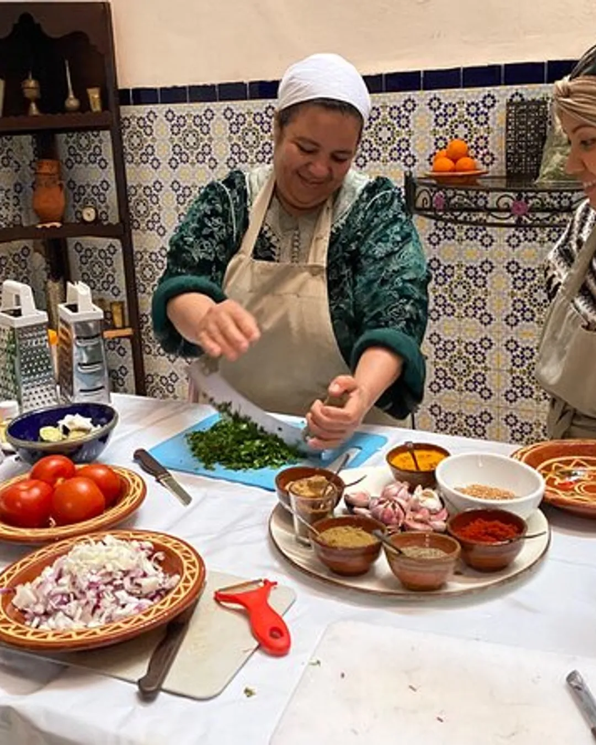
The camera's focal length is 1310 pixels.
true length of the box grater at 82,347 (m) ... 0.21
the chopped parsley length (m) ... 0.19
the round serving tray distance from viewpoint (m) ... 1.76
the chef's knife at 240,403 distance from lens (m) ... 2.17
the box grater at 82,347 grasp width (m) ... 0.08
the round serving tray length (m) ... 0.36
